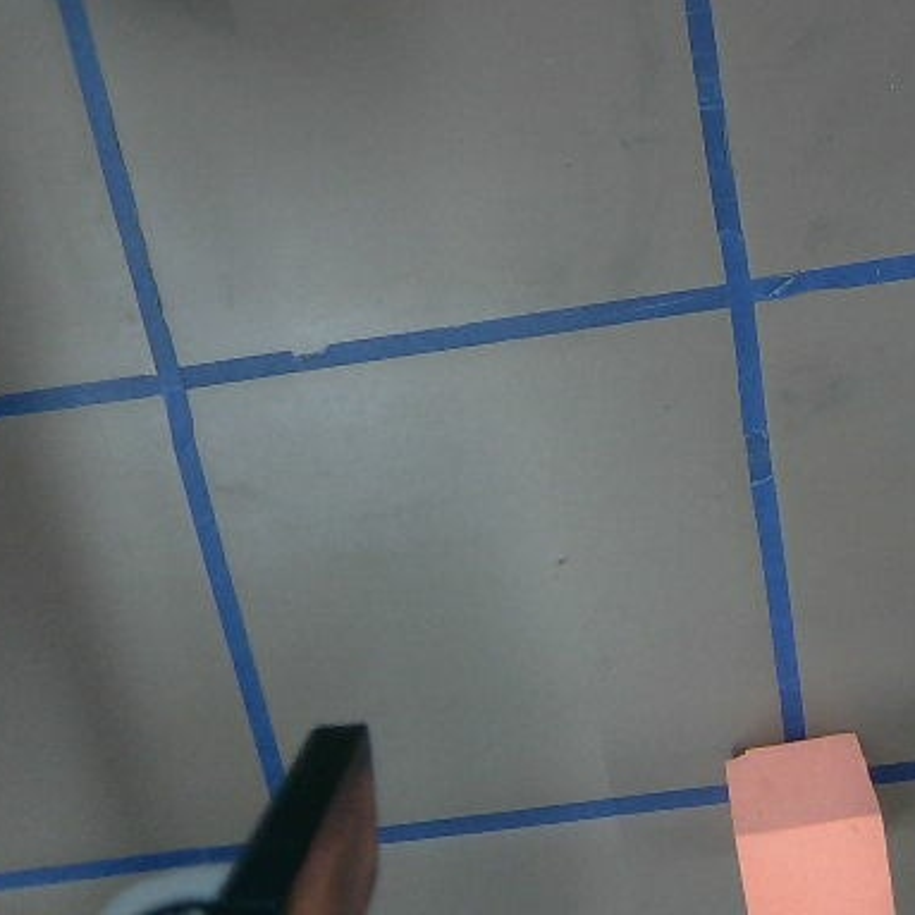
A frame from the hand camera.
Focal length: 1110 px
The arm's lateral step to align the jaws with the grid is two hundred four millimetres left.
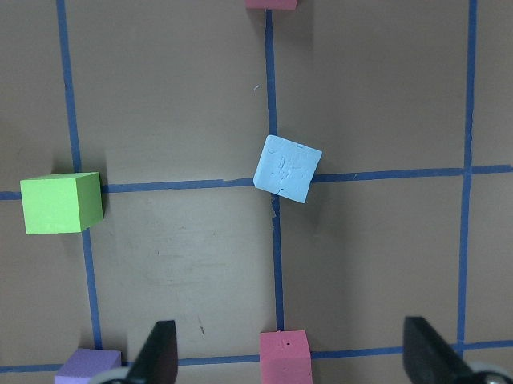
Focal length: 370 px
The arm's lateral step to align the jaws with the grid is two hundred forty-seven millimetres right.
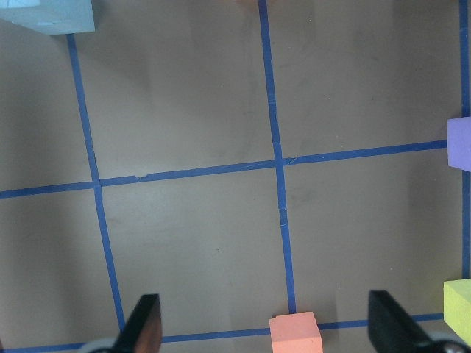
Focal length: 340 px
The arm's lateral step to align the jaws with the grid is forty-one millimetres right.
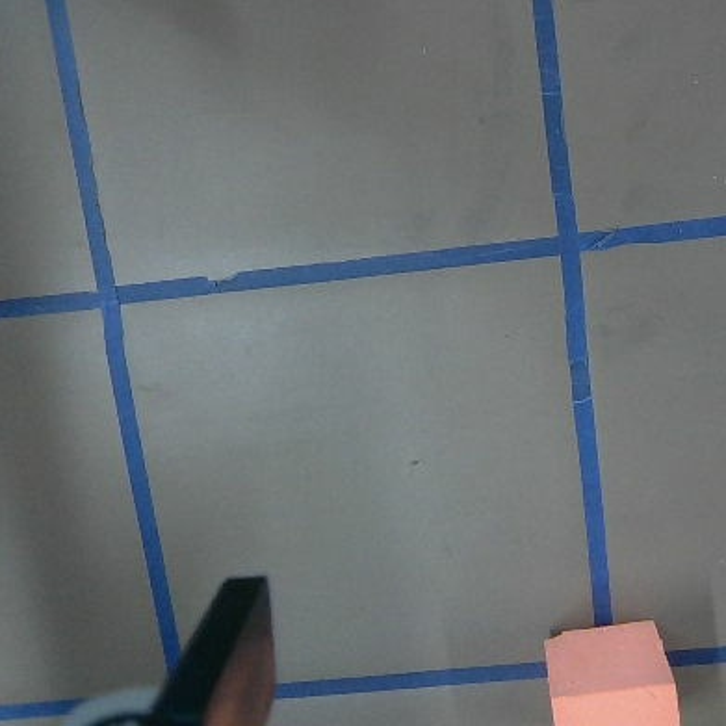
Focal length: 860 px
The arm's lateral step to align the jaws with the grid is forty-one millimetres right.
